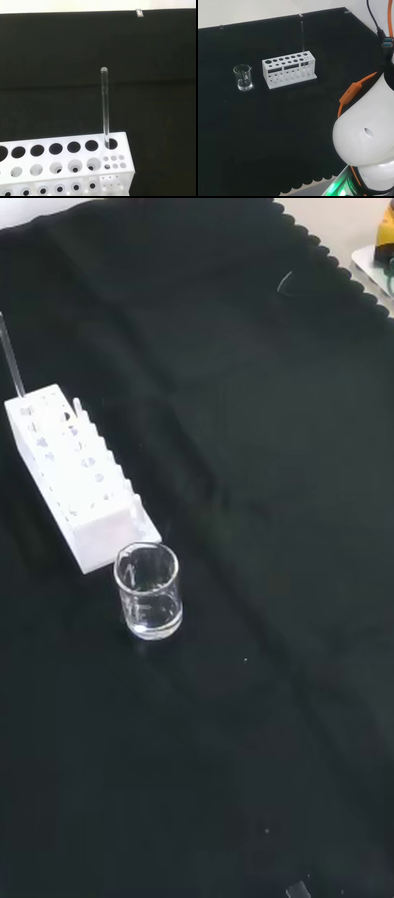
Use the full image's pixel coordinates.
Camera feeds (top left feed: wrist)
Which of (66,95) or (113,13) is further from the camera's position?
(113,13)

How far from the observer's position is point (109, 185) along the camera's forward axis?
1.418 feet

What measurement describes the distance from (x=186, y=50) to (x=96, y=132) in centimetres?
38.5

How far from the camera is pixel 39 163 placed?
1.230ft

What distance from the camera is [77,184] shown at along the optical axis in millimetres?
442

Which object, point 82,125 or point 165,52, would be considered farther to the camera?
point 165,52

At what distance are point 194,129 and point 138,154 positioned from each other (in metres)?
0.143

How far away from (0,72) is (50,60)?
0.129 meters

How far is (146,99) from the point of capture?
1.935ft

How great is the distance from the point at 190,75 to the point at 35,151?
0.448 m

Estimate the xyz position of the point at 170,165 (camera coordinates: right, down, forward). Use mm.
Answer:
(137, 128, 479)

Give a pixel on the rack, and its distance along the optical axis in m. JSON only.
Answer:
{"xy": [57, 165], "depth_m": 0.383}

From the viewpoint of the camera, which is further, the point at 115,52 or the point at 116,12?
the point at 116,12

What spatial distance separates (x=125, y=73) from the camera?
64.6 cm

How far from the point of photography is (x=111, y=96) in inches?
23.24

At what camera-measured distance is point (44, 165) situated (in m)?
0.373

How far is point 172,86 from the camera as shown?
62.2 centimetres

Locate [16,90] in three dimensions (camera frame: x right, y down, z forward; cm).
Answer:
(-19.4, -1.9, 59.1)

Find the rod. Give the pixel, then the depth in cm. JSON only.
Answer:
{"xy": [104, 108], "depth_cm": 33.1}
